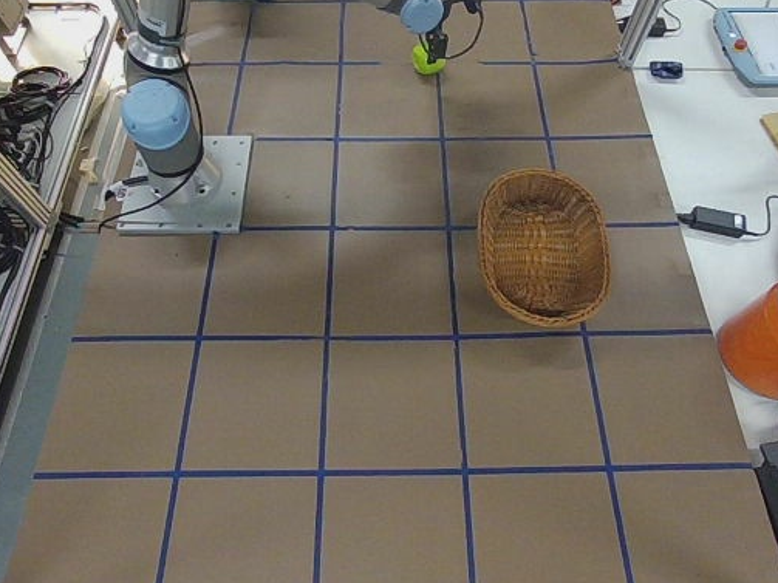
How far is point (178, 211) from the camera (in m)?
1.186
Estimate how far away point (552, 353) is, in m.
1.048
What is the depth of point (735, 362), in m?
1.060
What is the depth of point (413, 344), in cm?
105.8
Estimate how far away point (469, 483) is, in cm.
93.5
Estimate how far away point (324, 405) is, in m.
1.001
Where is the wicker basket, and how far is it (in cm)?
(545, 242), 114.1 cm
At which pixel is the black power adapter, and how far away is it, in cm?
(699, 218), 125.7 cm
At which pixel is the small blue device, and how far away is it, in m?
(664, 70), 1.495 m
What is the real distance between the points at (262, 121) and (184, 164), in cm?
27.7
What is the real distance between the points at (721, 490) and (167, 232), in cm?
111.3
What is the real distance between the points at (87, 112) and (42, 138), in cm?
20.4
